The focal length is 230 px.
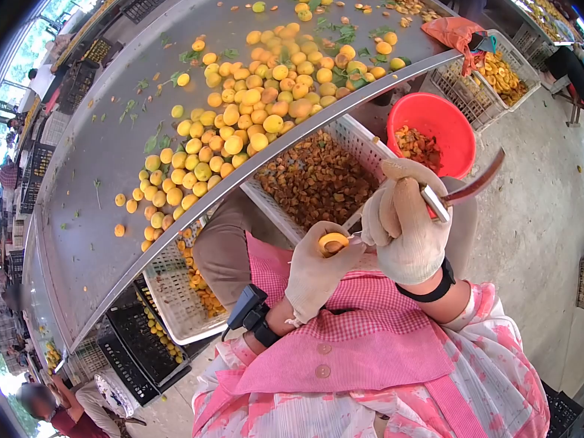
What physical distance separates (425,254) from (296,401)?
0.188m

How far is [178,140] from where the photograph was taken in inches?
21.27

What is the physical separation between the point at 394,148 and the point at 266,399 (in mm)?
630

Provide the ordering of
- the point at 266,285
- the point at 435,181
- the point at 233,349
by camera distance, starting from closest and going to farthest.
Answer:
the point at 435,181, the point at 233,349, the point at 266,285

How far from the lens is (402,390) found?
0.155m

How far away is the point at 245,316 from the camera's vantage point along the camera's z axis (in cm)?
29.2

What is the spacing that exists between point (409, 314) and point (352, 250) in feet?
0.409

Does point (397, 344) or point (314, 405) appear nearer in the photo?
point (314, 405)

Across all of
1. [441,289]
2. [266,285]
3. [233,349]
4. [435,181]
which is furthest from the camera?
[266,285]

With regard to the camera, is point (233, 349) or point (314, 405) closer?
point (314, 405)

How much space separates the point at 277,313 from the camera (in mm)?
279

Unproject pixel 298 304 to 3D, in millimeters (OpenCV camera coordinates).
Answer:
(7, 104, 266)

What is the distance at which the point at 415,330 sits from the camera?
22.7 centimetres

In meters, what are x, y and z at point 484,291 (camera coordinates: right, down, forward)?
(0.266, 0.096, 0.223)

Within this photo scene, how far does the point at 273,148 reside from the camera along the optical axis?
429mm

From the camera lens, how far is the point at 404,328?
0.238 metres

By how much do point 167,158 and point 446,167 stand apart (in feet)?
2.978

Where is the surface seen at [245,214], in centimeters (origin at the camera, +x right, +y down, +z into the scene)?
(-14.9, -1.7, 73.4)

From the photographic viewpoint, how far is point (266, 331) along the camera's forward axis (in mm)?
274

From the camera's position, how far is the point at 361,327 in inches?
9.78

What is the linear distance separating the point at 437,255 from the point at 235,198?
25.30 inches

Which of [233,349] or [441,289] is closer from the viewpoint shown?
[441,289]

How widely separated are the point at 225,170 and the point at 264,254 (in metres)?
0.238
